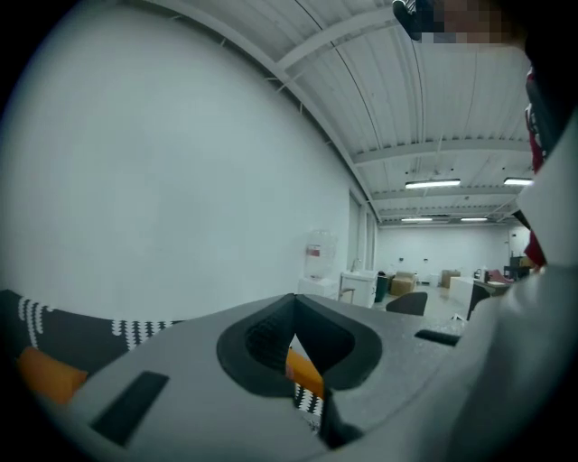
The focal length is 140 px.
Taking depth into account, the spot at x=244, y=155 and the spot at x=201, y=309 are 97 cm apart.
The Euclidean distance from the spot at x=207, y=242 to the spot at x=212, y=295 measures 30 cm.
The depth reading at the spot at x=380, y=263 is 502 cm.
